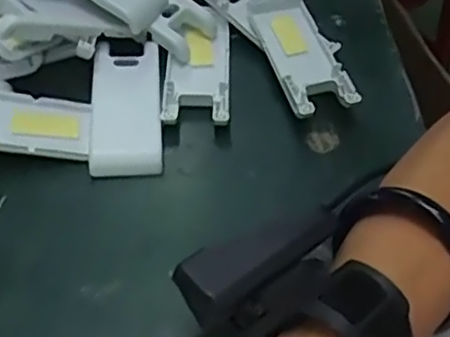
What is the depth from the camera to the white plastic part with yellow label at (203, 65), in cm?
41.1
